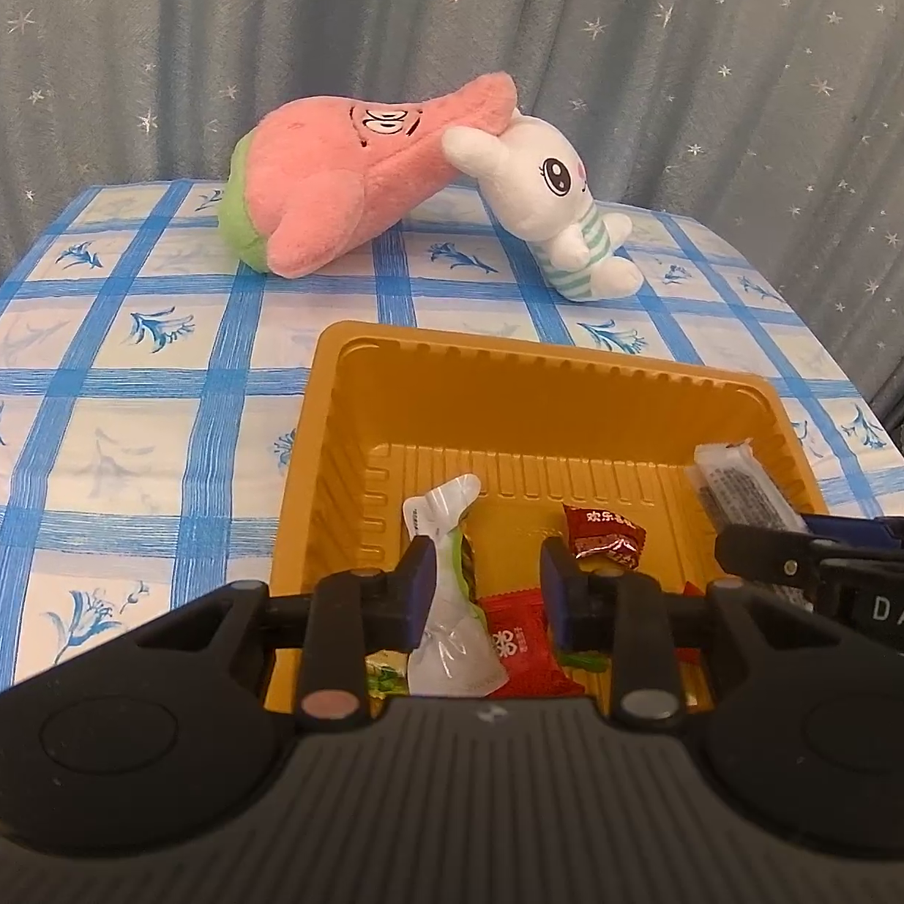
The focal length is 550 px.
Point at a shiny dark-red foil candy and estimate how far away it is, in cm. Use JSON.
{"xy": [605, 539], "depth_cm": 27.2}
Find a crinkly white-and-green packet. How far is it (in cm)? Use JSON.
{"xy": [452, 597], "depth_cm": 22.6}
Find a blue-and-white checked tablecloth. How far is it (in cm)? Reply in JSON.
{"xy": [104, 421], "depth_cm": 27.4}
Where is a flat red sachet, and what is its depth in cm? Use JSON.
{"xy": [517, 645], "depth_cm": 22.0}
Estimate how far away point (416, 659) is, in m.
0.214
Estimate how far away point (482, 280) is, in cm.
45.4
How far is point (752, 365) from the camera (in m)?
0.456
